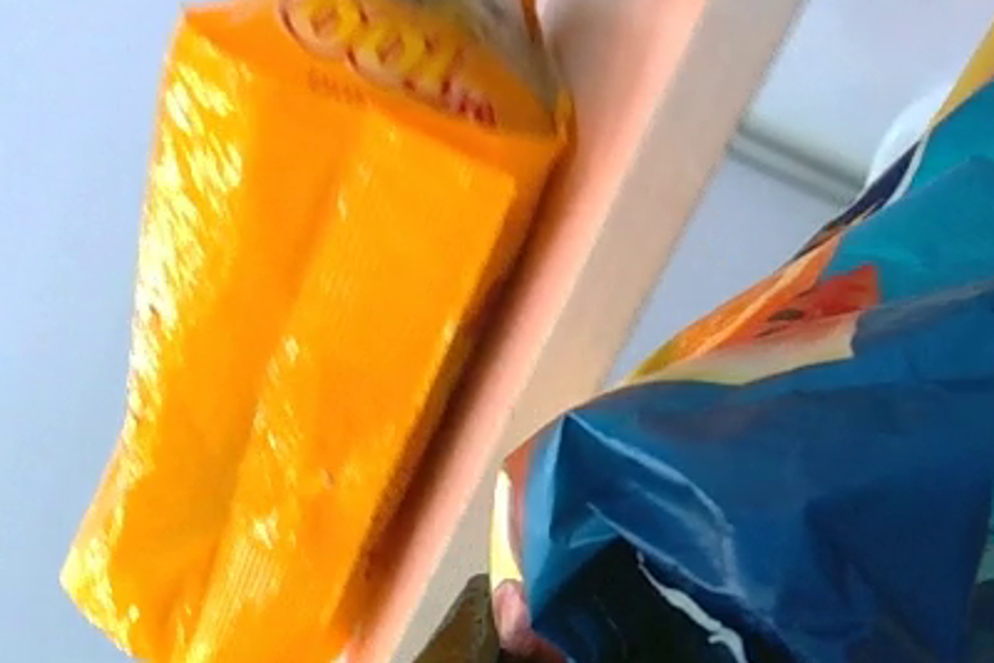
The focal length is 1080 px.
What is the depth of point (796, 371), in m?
0.112
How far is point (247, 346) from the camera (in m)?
0.184
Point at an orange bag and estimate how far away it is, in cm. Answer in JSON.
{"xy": [366, 103], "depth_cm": 16.2}
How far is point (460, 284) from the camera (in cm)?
17.5
